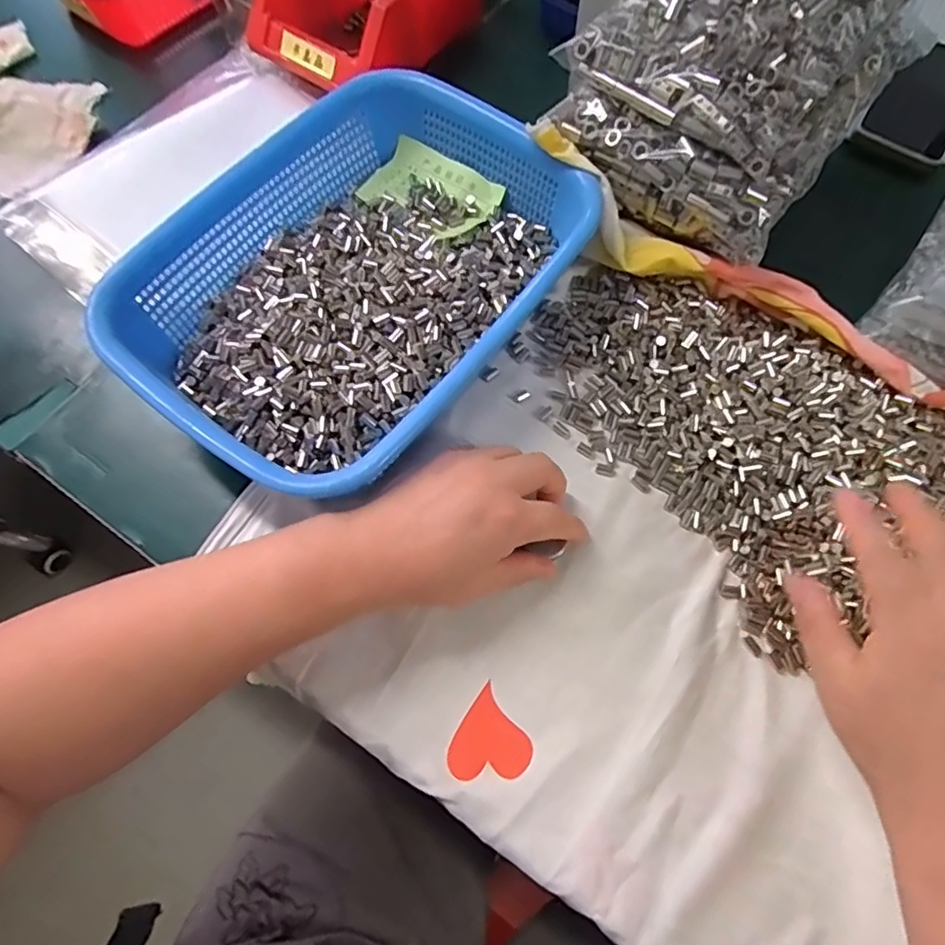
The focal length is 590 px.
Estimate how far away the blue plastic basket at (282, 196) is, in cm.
37.9
